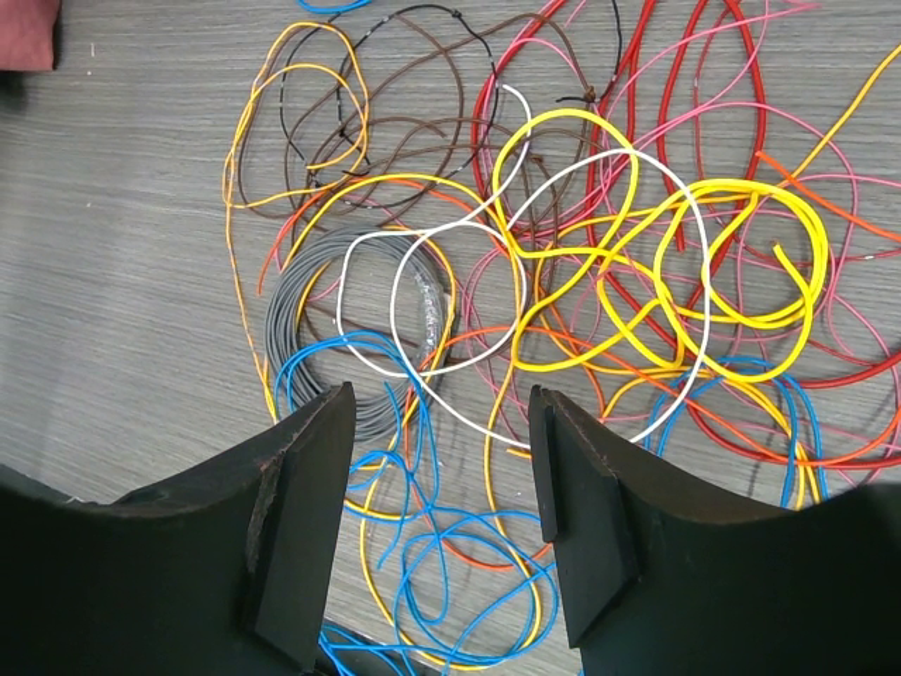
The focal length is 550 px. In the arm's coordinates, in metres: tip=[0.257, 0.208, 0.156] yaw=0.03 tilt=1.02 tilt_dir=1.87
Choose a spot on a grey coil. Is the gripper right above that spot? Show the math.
Grey coil: at (376, 423)
Spot straight below the gripper: (555, 396)
Gap right in the picture ≈ -0.099 m
Gap up in the picture ≈ -0.016 m
Picture right, in the arm's axes = (cos(yaw), sin(yaw)) = (cos(0.03), sin(0.03)) = (1.000, 0.030)
Picture up, in the arm's axes = (-sin(yaw), cos(yaw)) = (-0.030, 1.000)
Move = gap right × picture right + gap up × picture up = -0.099 × (1.000, 0.030) + (-0.016) × (-0.030, 1.000) = (-0.099, -0.019) m
New position = tip + move = (0.257, 0.208) + (-0.099, -0.019) = (0.158, 0.189) m
Length of the move = √((-0.099)² + (-0.019)²) = 0.101 m
Lined up (within 0.02 m)? 0.101 ≥ 0.02, so no
